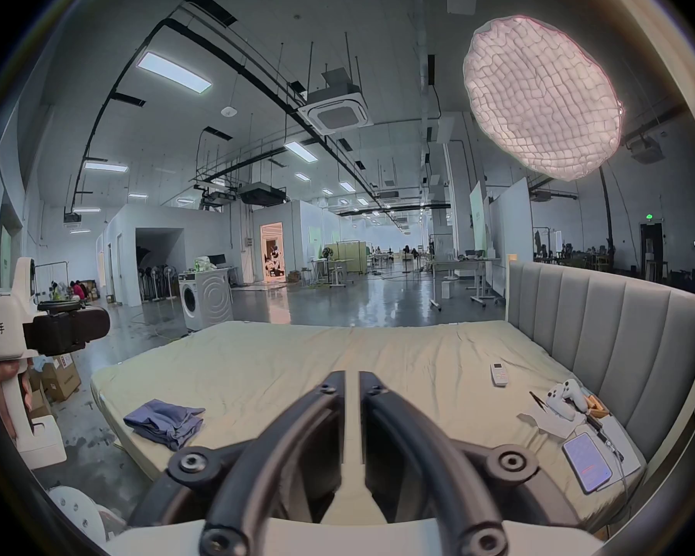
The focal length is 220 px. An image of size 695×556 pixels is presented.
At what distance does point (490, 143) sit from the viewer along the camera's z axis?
5.625 m

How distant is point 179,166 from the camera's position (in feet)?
20.586

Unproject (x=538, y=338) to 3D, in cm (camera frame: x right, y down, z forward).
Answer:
(82.2, 26.1, 68.0)

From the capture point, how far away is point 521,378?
526mm

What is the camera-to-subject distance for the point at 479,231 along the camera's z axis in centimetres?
370.4

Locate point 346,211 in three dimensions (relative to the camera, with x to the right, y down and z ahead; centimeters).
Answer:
(-5.8, -251.9, 804.8)

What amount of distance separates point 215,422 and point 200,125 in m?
7.642

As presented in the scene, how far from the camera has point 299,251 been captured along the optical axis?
309.10 inches

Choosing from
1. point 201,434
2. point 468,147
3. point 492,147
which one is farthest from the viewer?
point 492,147

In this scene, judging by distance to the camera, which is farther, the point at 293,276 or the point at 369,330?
the point at 293,276

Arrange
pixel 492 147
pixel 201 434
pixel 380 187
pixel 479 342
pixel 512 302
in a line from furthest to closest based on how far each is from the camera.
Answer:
pixel 380 187, pixel 492 147, pixel 512 302, pixel 479 342, pixel 201 434

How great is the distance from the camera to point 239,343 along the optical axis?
3.559 feet

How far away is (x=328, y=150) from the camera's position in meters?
4.979

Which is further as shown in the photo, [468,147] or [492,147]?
[492,147]

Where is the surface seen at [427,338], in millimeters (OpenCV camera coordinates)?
(398, 299, 1016)

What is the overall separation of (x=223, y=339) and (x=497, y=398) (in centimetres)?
135.9

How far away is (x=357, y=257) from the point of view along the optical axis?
7627 mm

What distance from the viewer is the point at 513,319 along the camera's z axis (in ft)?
3.118

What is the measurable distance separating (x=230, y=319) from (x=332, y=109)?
11.920ft

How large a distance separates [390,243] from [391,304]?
13.950 ft

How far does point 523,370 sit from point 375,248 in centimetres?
743.6

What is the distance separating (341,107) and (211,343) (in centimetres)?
358.1

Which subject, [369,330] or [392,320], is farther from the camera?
[392,320]
